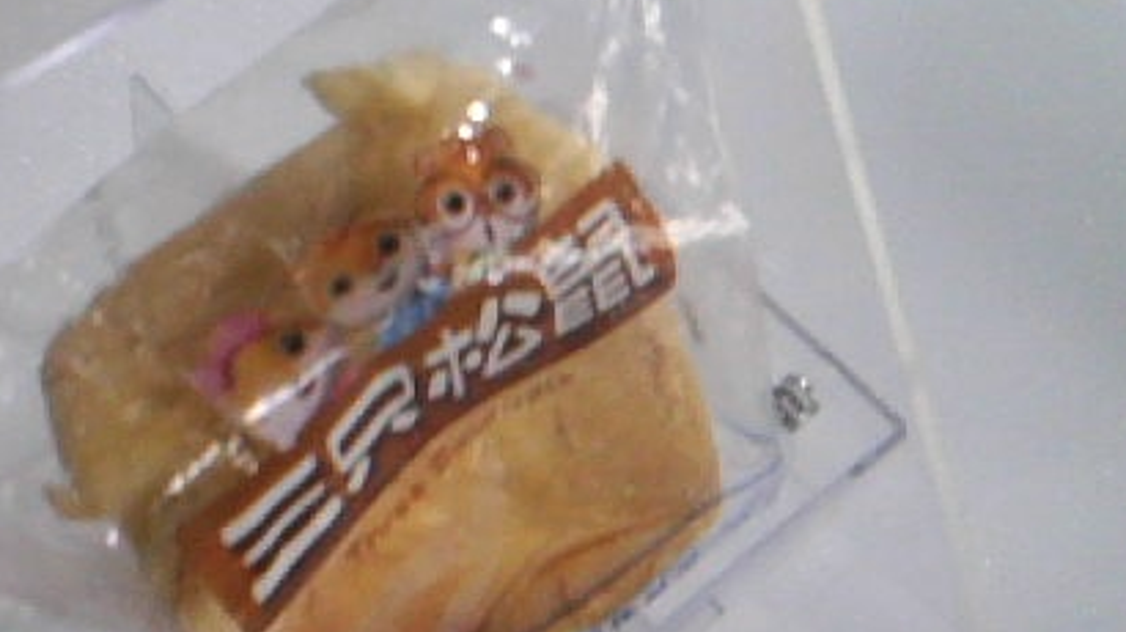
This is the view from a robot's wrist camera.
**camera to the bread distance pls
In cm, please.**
15.5cm

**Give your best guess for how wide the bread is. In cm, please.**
6.8cm

